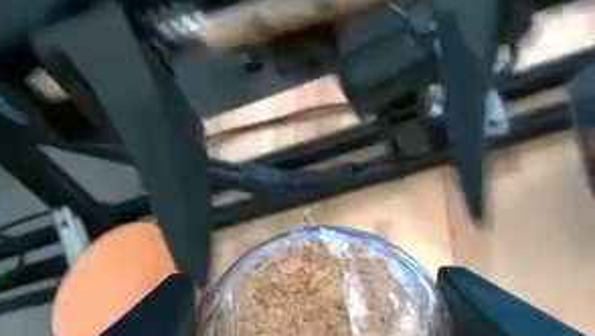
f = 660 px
Compute the depth of the surface at (166,27) in camera coordinates.
(1) 200mm
(2) 282mm
Answer: (1) 200mm
Tell me: the surface at (122,235) or the surface at (177,286), which is nearer the camera?
(1) the surface at (177,286)
(2) the surface at (122,235)
Answer: (1) the surface at (177,286)
which of the surface at (3,300) and the surface at (529,249) does the camera see from farther away
(1) the surface at (3,300)
(2) the surface at (529,249)
Answer: (1) the surface at (3,300)
Say how far the surface at (557,156) is from the surface at (529,249).
(1) 43mm
(2) 29mm
(3) 65mm
(4) 98mm
Answer: (4) 98mm
What distance is the surface at (207,264) from the camera at?
(1) 351mm
(2) 75mm
(3) 762mm
(4) 162mm
Answer: (4) 162mm
